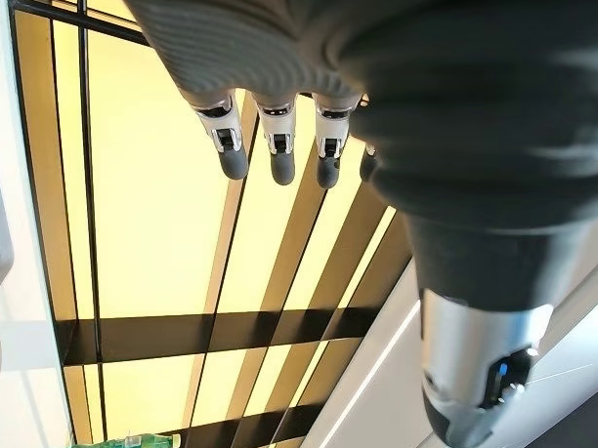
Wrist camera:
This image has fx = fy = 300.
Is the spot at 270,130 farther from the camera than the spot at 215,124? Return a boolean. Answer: true
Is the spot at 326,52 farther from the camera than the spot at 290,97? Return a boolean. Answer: false
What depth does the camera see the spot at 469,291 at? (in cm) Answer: 6.3 cm
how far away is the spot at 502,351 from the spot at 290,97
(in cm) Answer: 10.6 cm
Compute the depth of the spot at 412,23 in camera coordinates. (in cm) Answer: 5.1 cm
